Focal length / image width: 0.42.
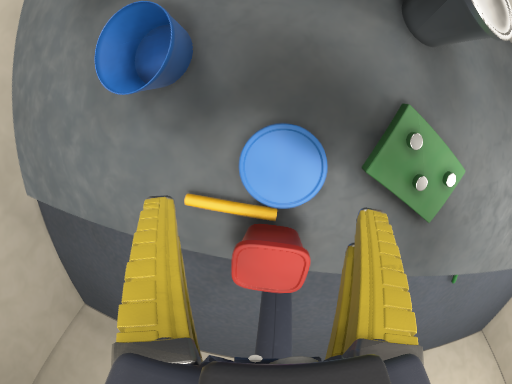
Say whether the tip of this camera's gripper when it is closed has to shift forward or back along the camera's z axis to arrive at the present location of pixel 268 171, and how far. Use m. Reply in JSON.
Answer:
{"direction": "forward", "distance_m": 0.106}

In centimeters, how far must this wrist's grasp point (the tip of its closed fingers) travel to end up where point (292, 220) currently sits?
14.5

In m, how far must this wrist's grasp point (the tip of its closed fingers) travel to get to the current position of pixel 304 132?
0.13

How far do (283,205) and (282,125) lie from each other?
0.10 m

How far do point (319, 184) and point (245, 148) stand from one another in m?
0.10

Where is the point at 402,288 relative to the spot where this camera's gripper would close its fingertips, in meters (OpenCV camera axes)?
(0.053, 0.014, -0.077)

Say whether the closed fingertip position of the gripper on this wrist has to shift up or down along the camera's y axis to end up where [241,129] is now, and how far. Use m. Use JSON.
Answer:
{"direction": "up", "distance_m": 0.098}

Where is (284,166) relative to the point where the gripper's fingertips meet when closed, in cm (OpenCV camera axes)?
(2.6, -5.5, 10.1)

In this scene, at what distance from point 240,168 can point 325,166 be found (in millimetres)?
100

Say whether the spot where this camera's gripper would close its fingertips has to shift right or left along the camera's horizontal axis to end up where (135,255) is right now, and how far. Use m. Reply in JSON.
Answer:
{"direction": "left", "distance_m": 0.058}

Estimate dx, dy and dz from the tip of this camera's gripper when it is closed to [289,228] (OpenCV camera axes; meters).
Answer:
(0.038, 0.023, 0.140)

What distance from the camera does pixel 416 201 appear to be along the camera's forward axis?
0.765ft

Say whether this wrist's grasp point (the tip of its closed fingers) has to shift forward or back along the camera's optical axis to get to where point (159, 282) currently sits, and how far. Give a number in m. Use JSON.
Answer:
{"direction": "back", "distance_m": 0.076}

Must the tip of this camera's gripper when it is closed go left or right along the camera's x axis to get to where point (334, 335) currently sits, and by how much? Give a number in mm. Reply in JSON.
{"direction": "right", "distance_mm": 30}

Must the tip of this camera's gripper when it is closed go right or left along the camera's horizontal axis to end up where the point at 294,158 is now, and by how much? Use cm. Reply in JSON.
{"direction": "right", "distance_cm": 3.7}

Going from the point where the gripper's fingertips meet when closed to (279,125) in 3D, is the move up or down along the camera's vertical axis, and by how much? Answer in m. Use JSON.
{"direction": "up", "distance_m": 0.098}

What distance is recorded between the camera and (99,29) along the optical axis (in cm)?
18.8

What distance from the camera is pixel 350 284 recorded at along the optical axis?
109 millimetres

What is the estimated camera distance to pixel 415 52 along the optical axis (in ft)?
0.56

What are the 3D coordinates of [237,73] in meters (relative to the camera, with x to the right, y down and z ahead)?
(-0.021, -0.132, 0.213)
